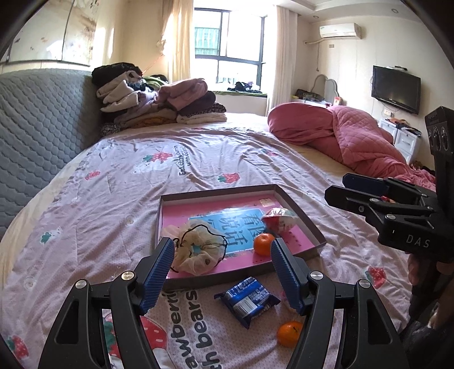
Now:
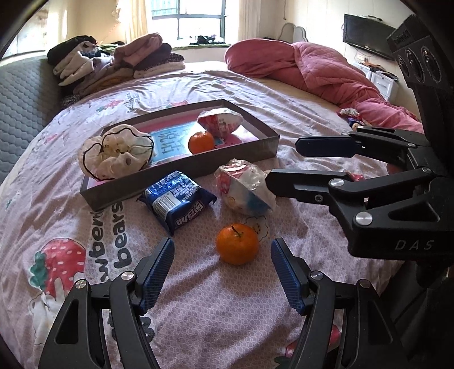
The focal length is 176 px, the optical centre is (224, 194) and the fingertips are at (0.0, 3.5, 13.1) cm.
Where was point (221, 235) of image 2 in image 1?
[284, 330]
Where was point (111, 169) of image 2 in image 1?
[193, 268]
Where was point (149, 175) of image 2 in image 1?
[224, 275]
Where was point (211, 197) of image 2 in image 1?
[277, 301]
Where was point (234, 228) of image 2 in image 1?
[293, 326]
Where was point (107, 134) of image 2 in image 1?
[186, 232]
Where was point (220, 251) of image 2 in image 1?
[278, 338]
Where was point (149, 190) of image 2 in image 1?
[230, 293]
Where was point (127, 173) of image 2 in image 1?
[205, 270]
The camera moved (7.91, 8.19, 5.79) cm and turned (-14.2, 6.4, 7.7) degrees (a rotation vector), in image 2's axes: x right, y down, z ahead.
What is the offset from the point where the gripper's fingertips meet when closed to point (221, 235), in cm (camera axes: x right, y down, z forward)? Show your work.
In image 1: (284, 330)
Lens distortion: too large to triangulate
Depth ≈ 15.5 cm
Right of the camera = (x − centre x) × depth ÷ focal length = (221 − 224) × 15.5 ÷ 176 = -0.3 cm
Down from the camera = (y − centre y) × depth ÷ focal length = (235 − 194) × 15.5 ÷ 176 = 3.6 cm
Offset = (right, down, depth) − fingertips = (-0.3, 3.6, 15.5) − (0.0, 3.5, 13.1) = (-0.3, 0.1, 2.4) cm
If I closed now, would that point be between the fingertips? no
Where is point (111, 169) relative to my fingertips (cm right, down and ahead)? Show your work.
In image 1: (193, 268)
Lens distortion: too large to triangulate
Depth ≈ 18.0 cm
Right of the camera ≈ -13.7 cm
Down from the camera ≈ -3.1 cm
Offset = (right, down, depth) − fingertips = (-13.7, -3.1, 18.0) − (0.0, 3.5, 13.1) = (-13.7, -6.6, 4.9) cm
If I closed now, would that point be between the fingertips? no
